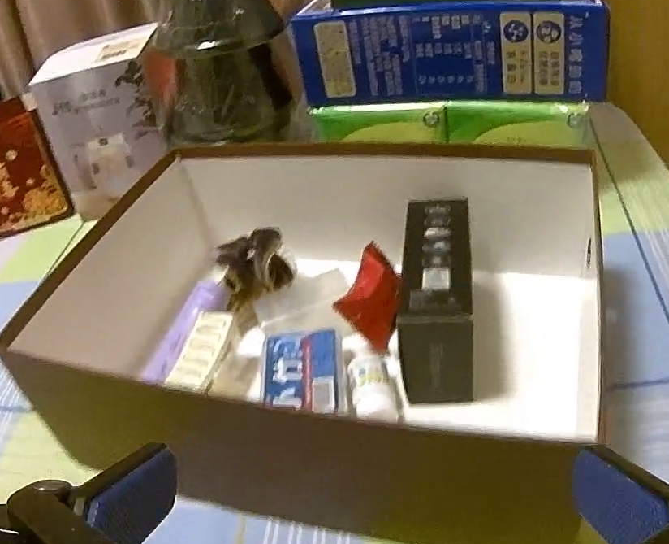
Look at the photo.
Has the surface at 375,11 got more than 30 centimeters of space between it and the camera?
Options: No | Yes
Yes
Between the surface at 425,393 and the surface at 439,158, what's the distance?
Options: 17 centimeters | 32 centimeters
17 centimeters
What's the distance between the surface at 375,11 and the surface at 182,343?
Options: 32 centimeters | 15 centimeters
32 centimeters
